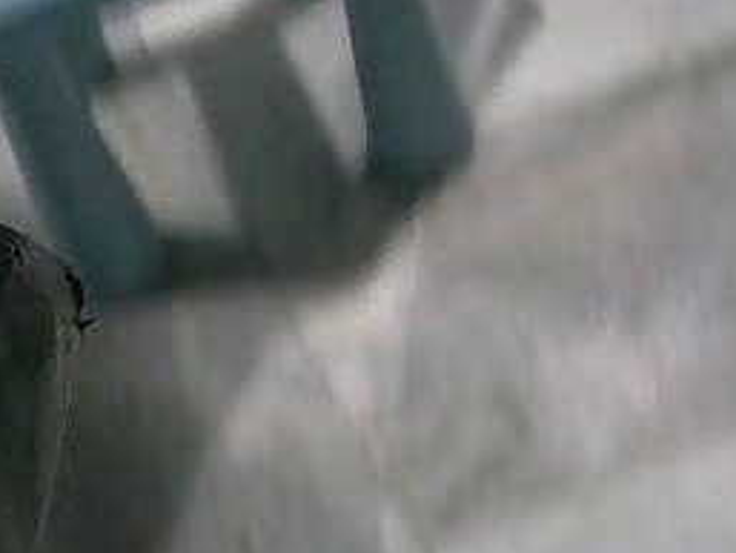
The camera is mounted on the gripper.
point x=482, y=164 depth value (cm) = 86
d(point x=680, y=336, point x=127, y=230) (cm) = 39
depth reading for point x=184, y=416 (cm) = 80
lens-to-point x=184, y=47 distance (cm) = 97
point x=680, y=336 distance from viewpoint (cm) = 77
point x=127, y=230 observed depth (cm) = 82
